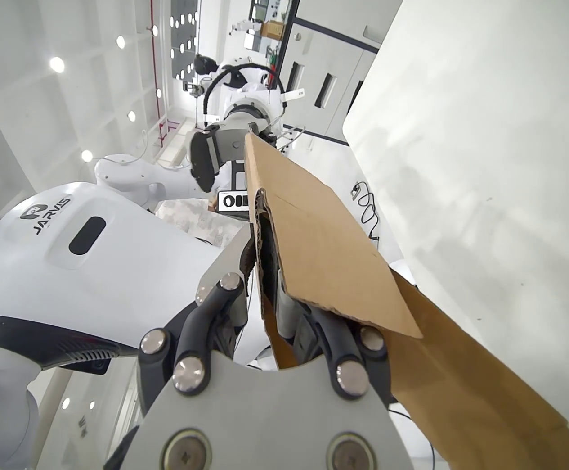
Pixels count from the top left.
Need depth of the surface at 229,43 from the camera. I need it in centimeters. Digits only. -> 475
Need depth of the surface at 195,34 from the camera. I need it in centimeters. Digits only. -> 466
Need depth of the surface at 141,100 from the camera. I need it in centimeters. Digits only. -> 469
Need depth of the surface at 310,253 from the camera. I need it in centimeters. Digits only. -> 10
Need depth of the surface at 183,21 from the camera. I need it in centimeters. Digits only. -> 448
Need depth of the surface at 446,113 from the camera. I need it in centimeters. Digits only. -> 30
